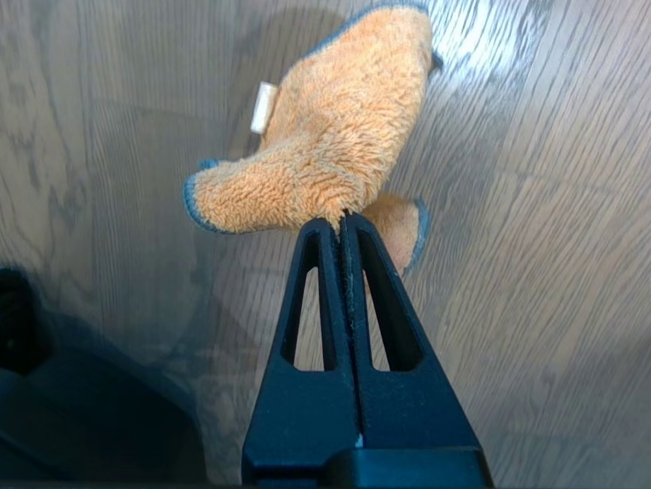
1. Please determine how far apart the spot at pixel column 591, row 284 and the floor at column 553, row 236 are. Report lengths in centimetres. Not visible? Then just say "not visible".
8.1 centimetres
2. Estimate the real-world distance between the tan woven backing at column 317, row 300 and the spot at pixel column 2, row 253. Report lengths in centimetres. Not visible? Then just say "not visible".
not visible
